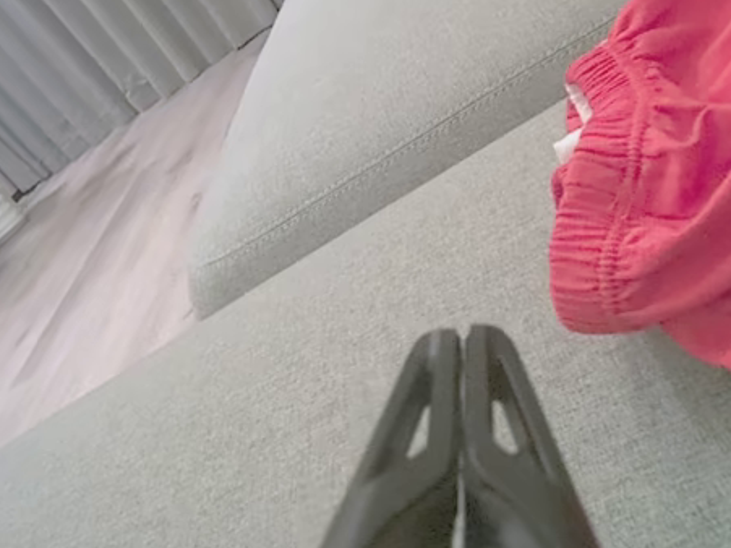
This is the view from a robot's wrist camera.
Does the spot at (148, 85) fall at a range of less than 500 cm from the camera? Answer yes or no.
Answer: Yes.
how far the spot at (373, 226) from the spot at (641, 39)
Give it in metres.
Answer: About 0.212 m, straight-line.
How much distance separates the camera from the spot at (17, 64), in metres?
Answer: Its depth is about 3.925 m.
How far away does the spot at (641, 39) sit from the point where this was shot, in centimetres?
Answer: Roughly 24.1 cm.
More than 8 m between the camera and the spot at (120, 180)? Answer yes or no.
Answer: No.
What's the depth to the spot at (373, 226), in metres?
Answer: The spot at (373, 226) sits about 0.431 m away.
